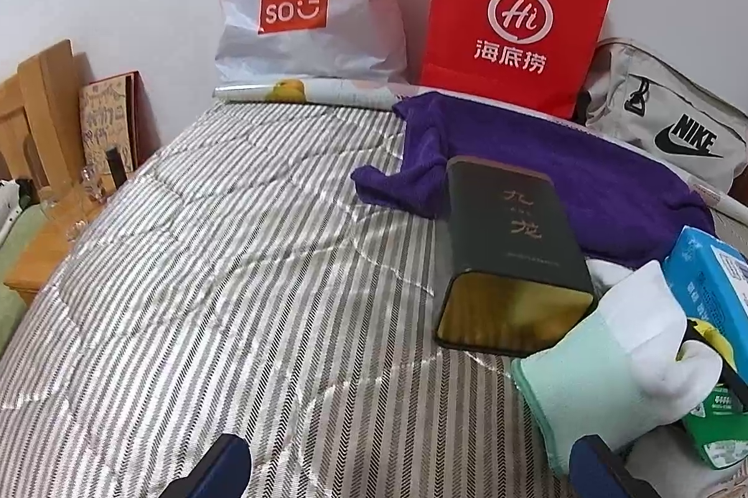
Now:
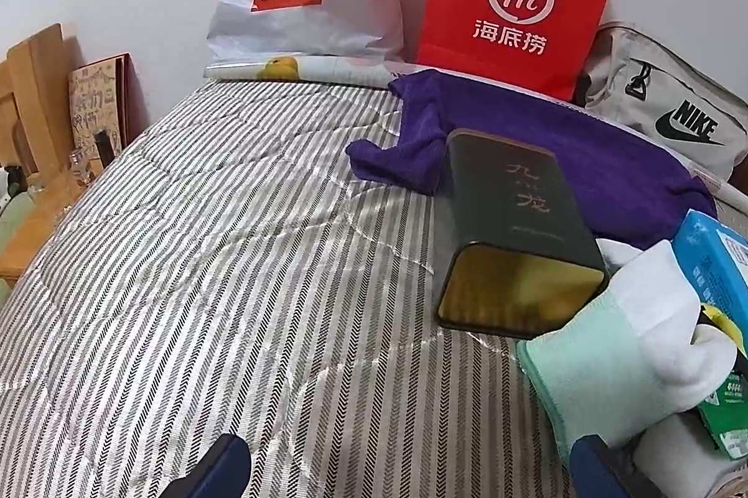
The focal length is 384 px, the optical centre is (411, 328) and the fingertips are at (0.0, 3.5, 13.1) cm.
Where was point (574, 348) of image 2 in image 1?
[565, 366]
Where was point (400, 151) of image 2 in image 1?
[402, 177]
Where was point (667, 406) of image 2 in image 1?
[653, 419]
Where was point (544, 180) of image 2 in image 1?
[537, 206]
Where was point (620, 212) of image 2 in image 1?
[618, 229]
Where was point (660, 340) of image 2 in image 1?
[646, 357]
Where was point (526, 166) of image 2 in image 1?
[521, 192]
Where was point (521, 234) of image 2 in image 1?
[514, 260]
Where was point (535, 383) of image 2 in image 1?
[528, 399]
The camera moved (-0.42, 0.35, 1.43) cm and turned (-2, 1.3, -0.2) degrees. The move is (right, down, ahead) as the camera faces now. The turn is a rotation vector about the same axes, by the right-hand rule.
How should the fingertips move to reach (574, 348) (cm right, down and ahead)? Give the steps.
Same point in image 1: (565, 366)
Lens distortion: small
With the camera's turn undone = (565, 366) rotated by (2, -1.3, 0.2) degrees = (554, 353)
Parallax in x = 554 - 574 = -20 px
Pixels from centre = 554 - 411 = 143 px
Depth = (focal length * move right - pixels from centre * move ahead) / parallax = (384 * (-0.42) - 143 * 1.43) / (-20) = (-161.28 - 204.49) / (-20) = -365.77 / (-20) = 18.3 cm
Right of the camera: about 8.3 cm
Down from the camera: about 1.0 cm
From the fingertips = (right, down, depth) - fingertips = (8.3, 1.0, 18.3) - (0.0, 3.5, 13.1) = (8.3, -2.5, 5.2) cm
Between the fingers? no
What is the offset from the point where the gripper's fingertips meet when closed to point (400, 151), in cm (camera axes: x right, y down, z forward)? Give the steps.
Same point in image 1: (402, 177)
Lens distortion: too large to triangulate
Estimated depth: about 25.1 cm
Right of the camera: about -0.8 cm
Down from the camera: about -12.6 cm
From the fingertips = (right, down, depth) - fingertips = (-0.8, -12.6, 25.1) - (0.0, 3.5, 13.1) = (-0.8, -16.1, 12.0) cm
Between the fingers? no
